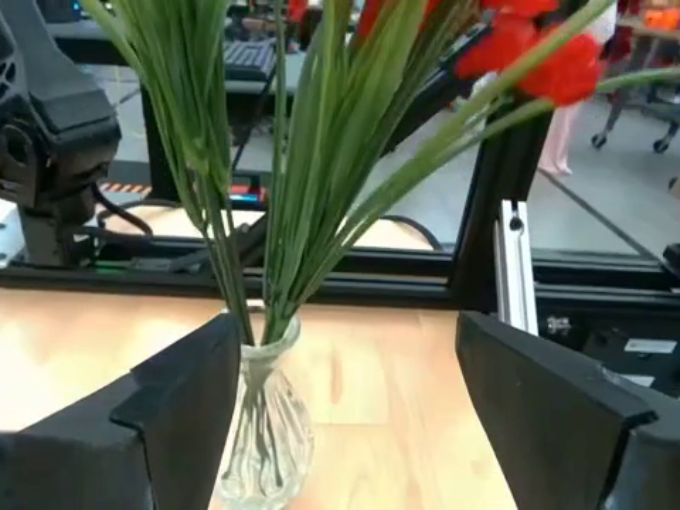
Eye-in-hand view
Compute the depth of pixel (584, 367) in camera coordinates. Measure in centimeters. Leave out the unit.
7.7

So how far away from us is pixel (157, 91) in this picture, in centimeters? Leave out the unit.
14.5

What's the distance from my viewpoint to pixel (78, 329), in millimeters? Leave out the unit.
342

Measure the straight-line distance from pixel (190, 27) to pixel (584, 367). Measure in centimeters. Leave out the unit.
13.7

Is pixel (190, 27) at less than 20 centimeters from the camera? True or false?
true

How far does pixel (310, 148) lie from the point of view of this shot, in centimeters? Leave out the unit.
12.7

